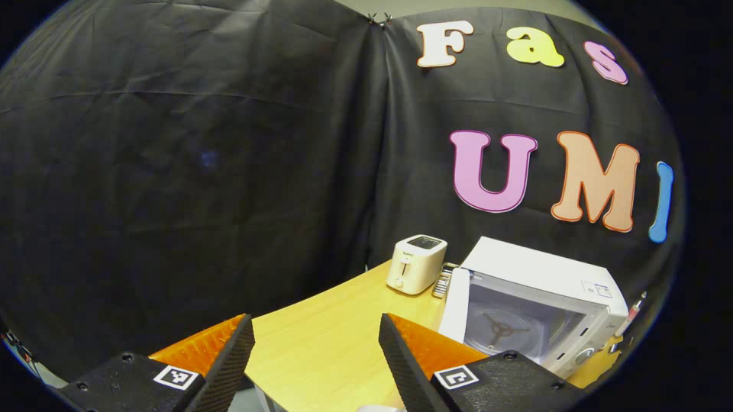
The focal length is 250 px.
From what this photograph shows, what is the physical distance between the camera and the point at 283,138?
0.639 meters

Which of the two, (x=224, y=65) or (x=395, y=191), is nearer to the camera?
(x=224, y=65)

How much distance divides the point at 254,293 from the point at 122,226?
0.444 metres

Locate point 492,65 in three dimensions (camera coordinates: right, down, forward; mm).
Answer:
(514, -594, 687)

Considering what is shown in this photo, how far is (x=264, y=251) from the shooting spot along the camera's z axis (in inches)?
25.43

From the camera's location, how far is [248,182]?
0.576m

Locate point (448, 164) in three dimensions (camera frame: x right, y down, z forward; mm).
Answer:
(320, -179, 891)

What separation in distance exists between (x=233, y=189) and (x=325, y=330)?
0.451 metres

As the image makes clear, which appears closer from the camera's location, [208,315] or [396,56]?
[208,315]

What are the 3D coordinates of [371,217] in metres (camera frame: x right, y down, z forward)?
(0.023, 0.055, 1.066)

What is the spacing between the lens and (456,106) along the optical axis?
82.5 cm

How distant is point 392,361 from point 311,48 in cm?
90.1

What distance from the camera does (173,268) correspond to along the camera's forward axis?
0.432 m

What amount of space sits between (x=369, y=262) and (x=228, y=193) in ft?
2.419

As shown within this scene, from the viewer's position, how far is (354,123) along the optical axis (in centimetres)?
92.0

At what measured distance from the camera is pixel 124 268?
327mm

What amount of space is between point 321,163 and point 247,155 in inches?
10.13

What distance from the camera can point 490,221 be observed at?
798 mm

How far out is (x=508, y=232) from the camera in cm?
74.9

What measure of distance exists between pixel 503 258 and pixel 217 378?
0.499 meters

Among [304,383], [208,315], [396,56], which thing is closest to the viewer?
[304,383]

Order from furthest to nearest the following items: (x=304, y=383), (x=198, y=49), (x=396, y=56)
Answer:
(x=396, y=56) > (x=198, y=49) > (x=304, y=383)

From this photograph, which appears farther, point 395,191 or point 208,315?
point 395,191
